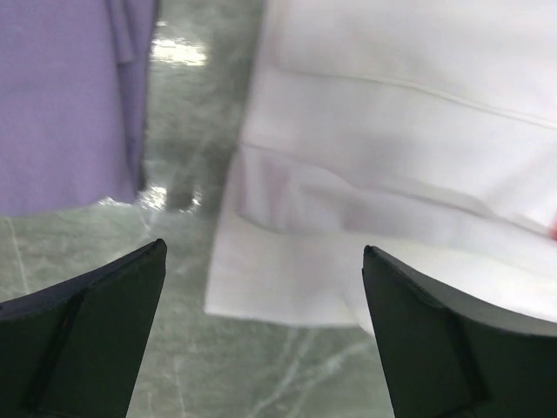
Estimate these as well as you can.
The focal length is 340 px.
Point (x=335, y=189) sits 19.7 centimeters from the camera.
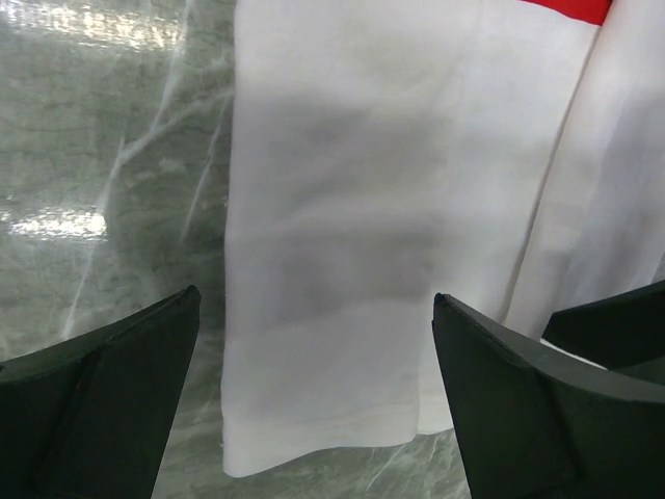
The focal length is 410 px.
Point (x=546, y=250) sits 22.1 centimeters from the camera.
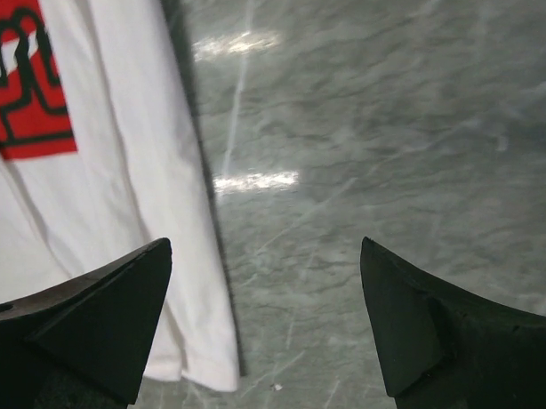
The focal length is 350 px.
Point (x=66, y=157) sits 26.3 centimeters from the camera.
